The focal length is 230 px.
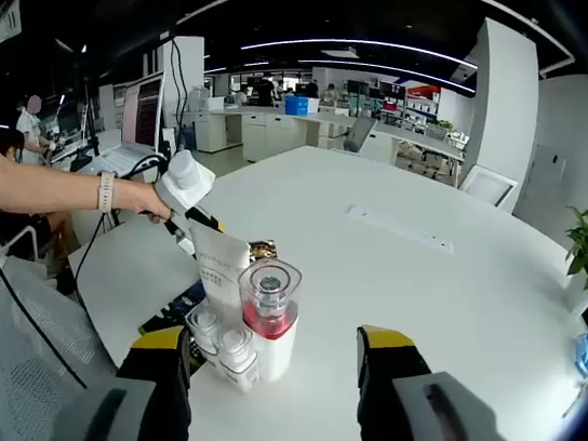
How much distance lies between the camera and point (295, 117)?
8.113 feet

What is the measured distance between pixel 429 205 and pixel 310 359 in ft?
2.075

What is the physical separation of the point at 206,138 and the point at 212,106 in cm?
54.2

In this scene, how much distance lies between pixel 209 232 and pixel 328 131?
3.083m

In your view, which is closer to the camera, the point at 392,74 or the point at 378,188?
the point at 378,188

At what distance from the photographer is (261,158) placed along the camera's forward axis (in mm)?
2994

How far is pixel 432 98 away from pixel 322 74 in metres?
2.890

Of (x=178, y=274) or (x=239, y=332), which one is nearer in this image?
(x=239, y=332)

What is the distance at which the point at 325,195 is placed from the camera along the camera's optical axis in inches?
25.63

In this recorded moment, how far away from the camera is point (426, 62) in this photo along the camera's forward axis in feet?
12.079

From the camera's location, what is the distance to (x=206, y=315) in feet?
0.542

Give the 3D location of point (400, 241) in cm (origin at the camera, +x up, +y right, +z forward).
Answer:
(-4.6, 24.2, 47.6)

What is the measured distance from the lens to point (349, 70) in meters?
4.814

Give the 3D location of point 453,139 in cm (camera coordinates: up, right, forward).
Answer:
(147.3, 293.3, 321.9)

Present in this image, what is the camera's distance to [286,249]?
43.4 centimetres

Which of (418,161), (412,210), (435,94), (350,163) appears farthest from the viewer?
(435,94)

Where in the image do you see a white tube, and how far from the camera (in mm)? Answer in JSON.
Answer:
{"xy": [221, 271], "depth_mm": 165}

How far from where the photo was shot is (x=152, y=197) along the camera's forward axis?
279 mm

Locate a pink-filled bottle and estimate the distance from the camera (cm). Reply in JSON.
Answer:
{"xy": [269, 313], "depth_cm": 15.3}
